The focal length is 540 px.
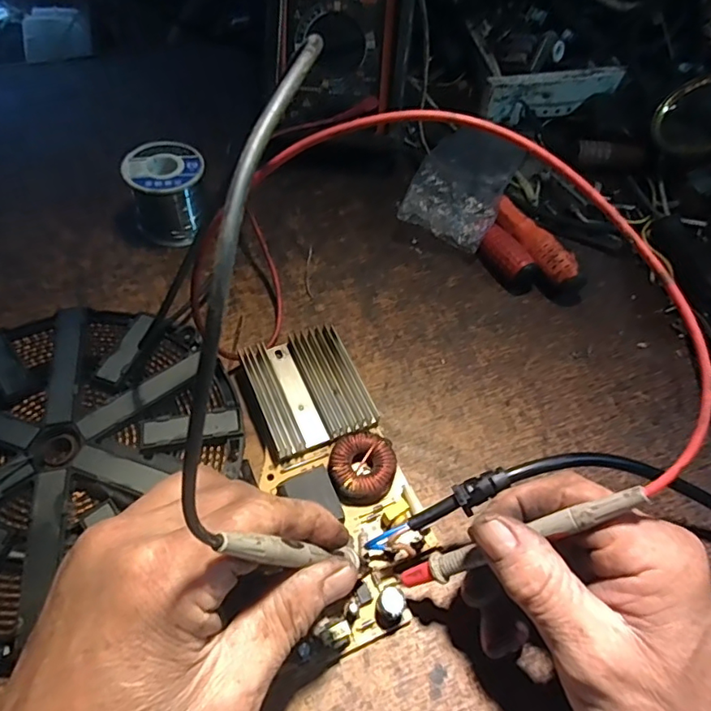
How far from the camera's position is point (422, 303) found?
369mm

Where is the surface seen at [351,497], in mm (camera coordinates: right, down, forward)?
(-2, 73, 277)

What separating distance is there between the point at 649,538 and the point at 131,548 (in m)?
0.18

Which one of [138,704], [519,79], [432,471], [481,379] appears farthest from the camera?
[519,79]

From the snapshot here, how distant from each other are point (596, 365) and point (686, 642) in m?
0.19

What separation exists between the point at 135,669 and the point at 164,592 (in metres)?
0.02

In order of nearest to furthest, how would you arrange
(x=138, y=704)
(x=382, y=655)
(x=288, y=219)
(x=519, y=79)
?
(x=138, y=704) → (x=382, y=655) → (x=288, y=219) → (x=519, y=79)

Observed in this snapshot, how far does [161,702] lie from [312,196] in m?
0.35

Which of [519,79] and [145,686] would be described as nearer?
[145,686]

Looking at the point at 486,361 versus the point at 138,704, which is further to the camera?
the point at 486,361

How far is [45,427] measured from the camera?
280 mm

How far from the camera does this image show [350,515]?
0.28 metres

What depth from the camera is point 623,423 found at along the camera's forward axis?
1.076ft

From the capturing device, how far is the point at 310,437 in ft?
0.97

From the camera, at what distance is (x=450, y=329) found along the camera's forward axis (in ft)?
1.17

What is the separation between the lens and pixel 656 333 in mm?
372

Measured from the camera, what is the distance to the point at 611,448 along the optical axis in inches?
12.50

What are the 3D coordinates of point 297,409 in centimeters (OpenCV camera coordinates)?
(-3.3, 3.0, 30.3)

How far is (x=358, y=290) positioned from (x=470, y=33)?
0.31m

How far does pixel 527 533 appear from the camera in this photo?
21.0cm

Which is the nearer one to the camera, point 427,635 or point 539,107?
point 427,635

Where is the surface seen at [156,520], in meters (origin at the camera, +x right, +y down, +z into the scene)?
(-0.070, 0.058, 0.189)

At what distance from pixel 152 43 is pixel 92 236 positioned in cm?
163.1
